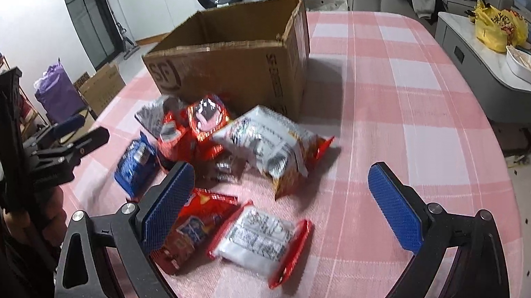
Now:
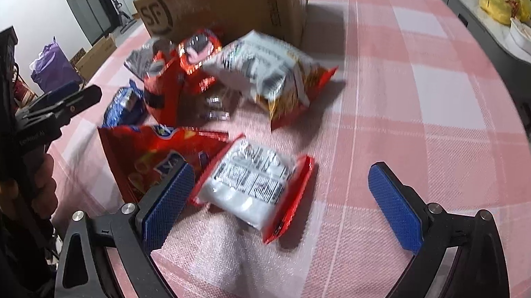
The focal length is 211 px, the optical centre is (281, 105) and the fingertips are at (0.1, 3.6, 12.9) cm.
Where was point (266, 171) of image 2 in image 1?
[271, 235]
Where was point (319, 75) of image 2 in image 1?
[317, 147]
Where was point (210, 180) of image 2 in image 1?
[225, 240]
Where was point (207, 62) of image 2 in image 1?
[217, 134]
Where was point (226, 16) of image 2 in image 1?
[232, 83]
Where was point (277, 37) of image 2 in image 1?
[280, 112]
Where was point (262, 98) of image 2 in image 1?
[267, 173]
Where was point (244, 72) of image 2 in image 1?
[251, 149]
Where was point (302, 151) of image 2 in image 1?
[300, 215]
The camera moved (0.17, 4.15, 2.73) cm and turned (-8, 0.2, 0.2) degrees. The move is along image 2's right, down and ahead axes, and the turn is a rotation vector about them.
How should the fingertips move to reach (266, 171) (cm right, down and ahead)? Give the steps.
In image 1: (271, 235)
Lens distortion: too large to triangulate
Depth: about 13.6 cm
Right of the camera = (x - centre x) * depth / focal length = (266 - 281) * 13.6 / 211 = -1.0 cm
Down from the camera = (y - centre y) * depth / focal length = (171 - 105) * 13.6 / 211 = 4.3 cm
From the fingertips = (right, down, depth) - fingertips = (-1.0, 4.3, 13.6) - (0.1, 3.6, 12.9) = (-1.1, 0.7, 0.7) cm
Between the fingers? yes
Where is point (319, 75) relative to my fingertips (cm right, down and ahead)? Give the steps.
In image 1: (317, 147)
Lens distortion: small
Without the rotation = (317, 147) rotated by (8, -0.2, -0.2) degrees = (316, 117)
Parallax in y = 117 - 75 = 42 px
Pixels from centre = 117 - 105 = 12 px
Depth = (focal length * move down - pixels from centre * move ahead) / parallax = (211 * 4.15 - 12 * 2.73) / 42 = (875.65 - 32.76) / 42 = 842.89 / 42 = 20.1 cm
Right of the camera = (x - centre x) * depth / focal length = (319 - 281) * 20.1 / 211 = 3.6 cm
Down from the camera = (y - centre y) * depth / focal length = (75 - 105) * 20.1 / 211 = -2.9 cm
From the fingertips = (right, down, depth) - fingertips = (3.6, -2.9, 20.1) - (0.1, 3.6, 12.9) = (3.5, -6.5, 7.2) cm
Between the fingers? no
